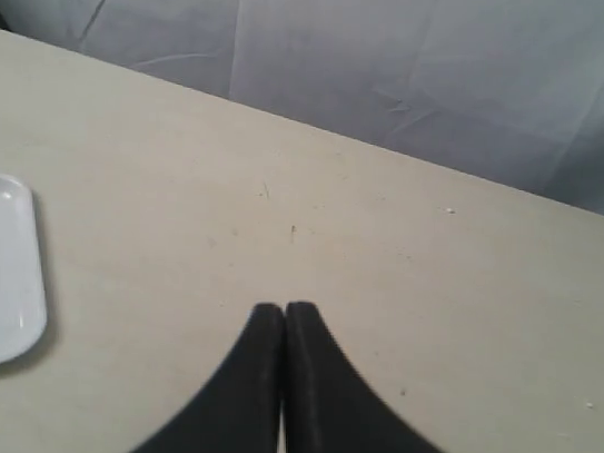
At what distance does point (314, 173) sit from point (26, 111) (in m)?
0.329

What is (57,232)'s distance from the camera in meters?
0.497

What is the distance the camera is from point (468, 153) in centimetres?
79.9

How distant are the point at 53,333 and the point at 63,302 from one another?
29mm

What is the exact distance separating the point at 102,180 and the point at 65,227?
0.234 ft

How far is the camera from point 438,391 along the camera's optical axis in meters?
0.466

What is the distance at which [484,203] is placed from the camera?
657mm

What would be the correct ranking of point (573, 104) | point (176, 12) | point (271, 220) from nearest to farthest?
point (271, 220), point (573, 104), point (176, 12)

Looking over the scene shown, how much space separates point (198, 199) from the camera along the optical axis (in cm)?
56.3

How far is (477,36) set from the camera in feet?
2.246

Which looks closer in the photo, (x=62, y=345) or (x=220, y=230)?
(x=62, y=345)

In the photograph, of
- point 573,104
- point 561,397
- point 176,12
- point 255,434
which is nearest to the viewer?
point 255,434

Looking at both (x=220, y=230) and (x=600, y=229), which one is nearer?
(x=220, y=230)

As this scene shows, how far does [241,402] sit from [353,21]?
2.323 ft

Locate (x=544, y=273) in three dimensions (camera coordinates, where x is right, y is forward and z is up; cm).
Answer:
(25.5, 59.3, -4.9)

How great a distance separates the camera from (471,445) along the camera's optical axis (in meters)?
0.440

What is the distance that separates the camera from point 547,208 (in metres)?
0.676

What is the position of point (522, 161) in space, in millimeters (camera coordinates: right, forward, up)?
(311, 784, 92)

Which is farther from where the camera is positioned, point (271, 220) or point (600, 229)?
point (600, 229)

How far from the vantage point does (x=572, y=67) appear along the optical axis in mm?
678

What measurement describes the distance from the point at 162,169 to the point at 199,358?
22.9 centimetres

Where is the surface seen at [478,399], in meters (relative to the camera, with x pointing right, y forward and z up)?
(0.146, 0.470, -0.142)

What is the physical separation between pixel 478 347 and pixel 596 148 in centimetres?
39.2
